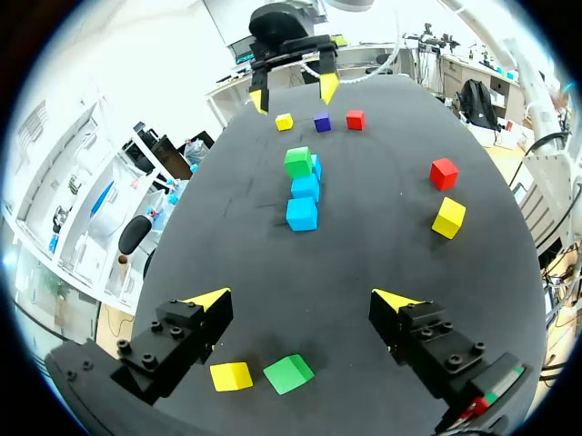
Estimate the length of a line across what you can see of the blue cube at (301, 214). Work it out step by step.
True span: about 3.9 cm
Edge pixels: (301, 198), (301, 230)
Span in the image = 230 - 198 = 32 px
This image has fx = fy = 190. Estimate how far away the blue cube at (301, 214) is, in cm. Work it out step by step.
Depth = focal length * true span / span in the image = 190 * 3.9 / 32 = 23.2 cm
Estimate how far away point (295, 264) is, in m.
0.218
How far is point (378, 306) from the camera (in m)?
0.091
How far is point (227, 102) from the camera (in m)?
2.615
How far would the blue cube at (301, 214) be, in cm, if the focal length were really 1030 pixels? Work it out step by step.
Depth = focal length * true span / span in the image = 1030 * 3.9 / 32 = 125.5 cm
